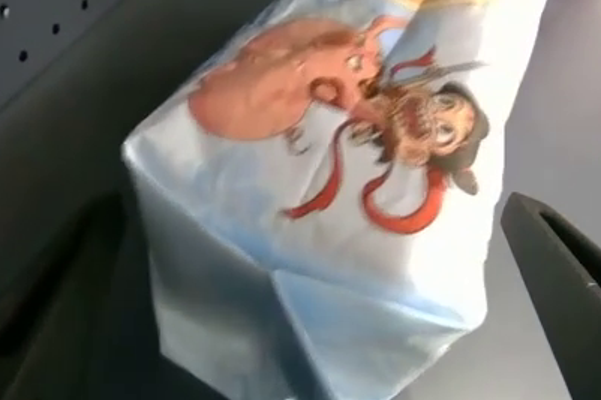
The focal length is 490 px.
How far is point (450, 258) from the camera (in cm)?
8.5
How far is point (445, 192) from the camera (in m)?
0.089
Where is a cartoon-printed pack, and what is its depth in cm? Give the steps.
Pixel: (315, 161)
Endpoints: (138, 127), (498, 198)
Size in pixels = sqrt((498 - 138)**2 + (198 - 127)**2) = 367 px
True size ~ 7.3 cm
Depth = focal length * true size / size in pixels = 490 * 7.3 / 367 = 9.7 cm
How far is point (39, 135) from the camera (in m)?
0.234
